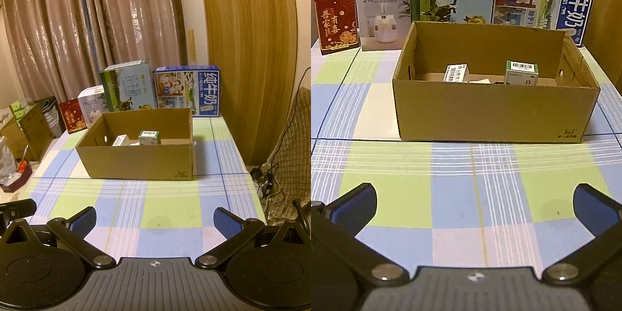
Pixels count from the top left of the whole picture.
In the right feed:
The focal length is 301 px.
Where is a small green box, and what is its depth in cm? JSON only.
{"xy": [521, 72], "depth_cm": 50.3}
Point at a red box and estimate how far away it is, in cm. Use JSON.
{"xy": [337, 20], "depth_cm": 67.0}
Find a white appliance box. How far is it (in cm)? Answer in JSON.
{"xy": [381, 10], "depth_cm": 67.0}
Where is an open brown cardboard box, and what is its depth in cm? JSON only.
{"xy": [495, 113], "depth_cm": 48.1}
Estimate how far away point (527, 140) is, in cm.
53.0
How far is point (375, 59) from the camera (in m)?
0.708
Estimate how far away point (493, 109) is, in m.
0.475
